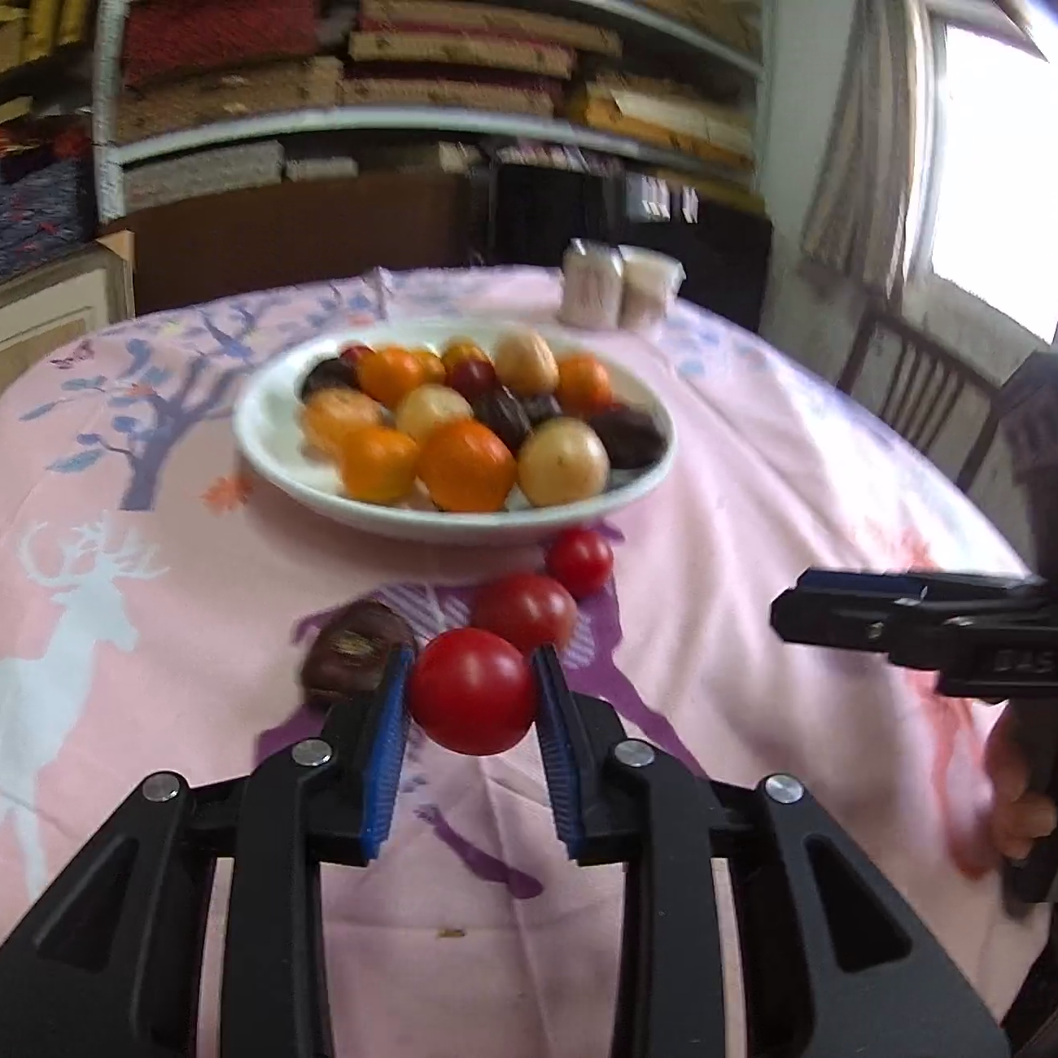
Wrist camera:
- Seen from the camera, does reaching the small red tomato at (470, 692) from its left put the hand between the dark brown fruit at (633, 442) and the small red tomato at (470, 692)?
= no
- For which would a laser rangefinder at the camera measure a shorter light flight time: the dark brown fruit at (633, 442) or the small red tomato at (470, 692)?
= the small red tomato
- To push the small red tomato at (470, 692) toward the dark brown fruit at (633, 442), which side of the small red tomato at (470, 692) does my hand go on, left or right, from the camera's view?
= left
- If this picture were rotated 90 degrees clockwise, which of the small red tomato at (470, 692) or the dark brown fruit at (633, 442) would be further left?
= the small red tomato
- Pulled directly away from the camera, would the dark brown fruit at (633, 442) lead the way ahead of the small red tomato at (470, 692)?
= yes
